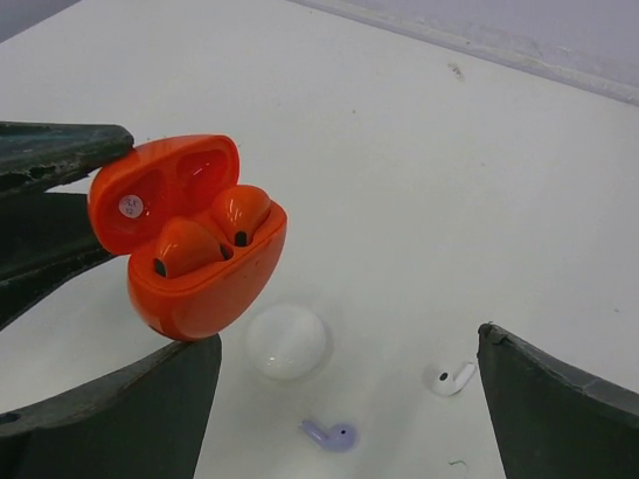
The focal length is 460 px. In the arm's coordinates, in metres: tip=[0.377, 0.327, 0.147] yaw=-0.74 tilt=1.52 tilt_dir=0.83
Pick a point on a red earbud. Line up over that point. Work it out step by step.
Red earbud: pixel (241, 209)
Spot straight below the gripper: (348, 445)
Offset right in the picture ~ -0.027 m
Offset up in the picture ~ 0.009 m
Picture right, in the arm's axes = (cos(yaw), sin(yaw)) = (cos(-0.74), sin(-0.74)) = (0.738, -0.674)
Picture up, in the arm's axes = (-sin(yaw), cos(yaw)) = (0.674, 0.738)
Move = offset right * picture right + offset up * picture up = -0.027 * (0.738, -0.674) + 0.009 * (0.674, 0.738) = (-0.014, 0.025) m
New position = tip + move = (0.377, 0.327) + (-0.014, 0.025) = (0.363, 0.352) m
Length of the move = sqrt((-0.014)**2 + 0.025**2) = 0.029 m
Lined up before moving (within 0.02 m)? 0.029 >= 0.02, so no
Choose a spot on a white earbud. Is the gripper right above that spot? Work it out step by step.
White earbud: pixel (445, 384)
Spot straight below the gripper: (348, 445)
Offset right in the picture ~ 0.058 m
Offset up in the picture ~ 0.034 m
Picture right, in the arm's axes = (cos(yaw), sin(yaw)) = (cos(-0.74), sin(-0.74)) = (0.738, -0.674)
Picture up, in the arm's axes = (-sin(yaw), cos(yaw)) = (0.674, 0.738)
Move = offset right * picture right + offset up * picture up = 0.058 * (0.738, -0.674) + 0.034 * (0.674, 0.738) = (0.066, -0.014) m
New position = tip + move = (0.377, 0.327) + (0.066, -0.014) = (0.443, 0.313) m
Length of the move = sqrt(0.066**2 + (-0.014)**2) = 0.067 m
Lined up (within 0.02 m)? 0.067 >= 0.02, so no
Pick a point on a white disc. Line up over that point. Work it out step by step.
White disc: pixel (285, 341)
Spot straight below the gripper: (348, 445)
Offset right in the picture ~ -0.039 m
Offset up in the picture ~ 0.063 m
Picture right, in the arm's axes = (cos(yaw), sin(yaw)) = (cos(-0.74), sin(-0.74)) = (0.738, -0.674)
Picture up, in the arm's axes = (-sin(yaw), cos(yaw)) = (0.674, 0.738)
Move = offset right * picture right + offset up * picture up = -0.039 * (0.738, -0.674) + 0.063 * (0.674, 0.738) = (0.014, 0.073) m
New position = tip + move = (0.377, 0.327) + (0.014, 0.073) = (0.391, 0.400) m
Length of the move = sqrt(0.014**2 + 0.073**2) = 0.074 m
Lined up before moving (within 0.02 m)? 0.074 >= 0.02, so no
